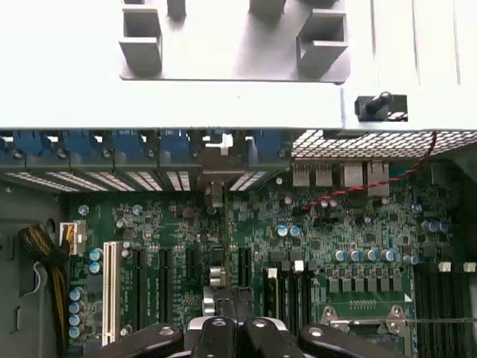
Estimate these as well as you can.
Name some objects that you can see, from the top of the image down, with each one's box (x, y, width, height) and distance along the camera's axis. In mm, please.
1. green motherboard: [69, 173, 391, 184]; 259 mm
2. blue silver capacitor: [421, 221, 19, 11]; 263 mm
3. blue silver capacitor: [439, 221, 13, 12]; 264 mm
4. black yellow cable bundle: [18, 225, 52, 132]; 182 mm
5. blue silver capacitor: [289, 225, 12, 13]; 253 mm
6. blue silver capacitor: [276, 225, 13, 12]; 252 mm
7. white expansion slot: [102, 242, 19, 104]; 237 mm
8. black memory slot: [238, 248, 14, 39]; 247 mm
9. blue silver capacitor: [89, 248, 14, 13]; 242 mm
10. black memory slot: [159, 249, 14, 74]; 248 mm
11. black expansion slot: [132, 249, 15, 82]; 246 mm
12. blue silver capacitor: [348, 249, 12, 14]; 252 mm
13. blue silver capacitor: [364, 249, 16, 13]; 253 mm
14. blue silver capacitor: [332, 249, 14, 13]; 252 mm
15. blue silver capacitor: [381, 249, 14, 13]; 253 mm
16. black expansion slot: [185, 249, 17, 33]; 249 mm
17. blue silver capacitor: [404, 255, 15, 10]; 258 mm
18. blue silver capacitor: [89, 261, 11, 13]; 241 mm
19. blue silver capacitor: [68, 314, 13, 13]; 238 mm
20. blue silver capacitor: [68, 326, 13, 13]; 237 mm

